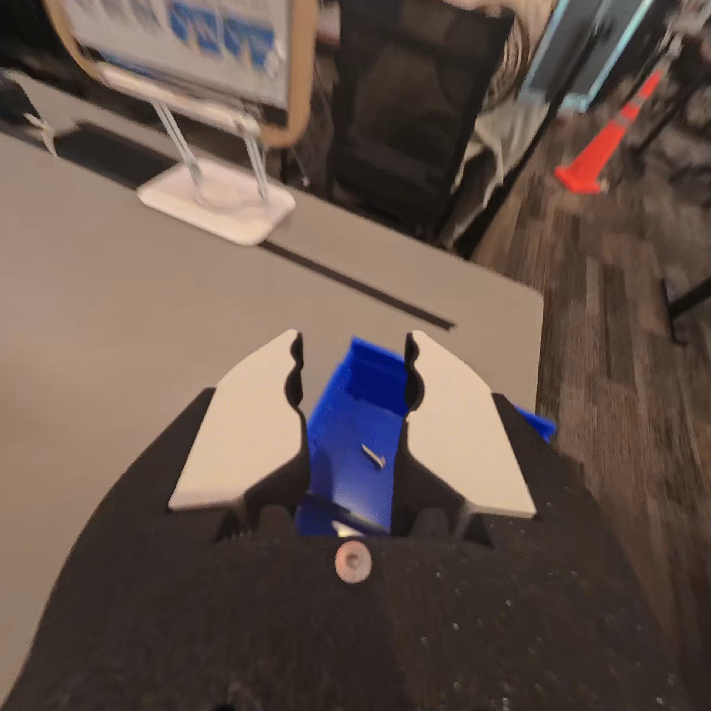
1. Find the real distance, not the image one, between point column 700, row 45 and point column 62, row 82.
about 230.8 in
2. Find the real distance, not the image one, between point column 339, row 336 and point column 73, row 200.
about 19.1 in
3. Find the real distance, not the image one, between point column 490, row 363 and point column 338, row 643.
about 17.8 in
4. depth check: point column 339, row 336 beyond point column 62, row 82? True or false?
false
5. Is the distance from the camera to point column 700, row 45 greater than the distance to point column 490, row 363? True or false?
true
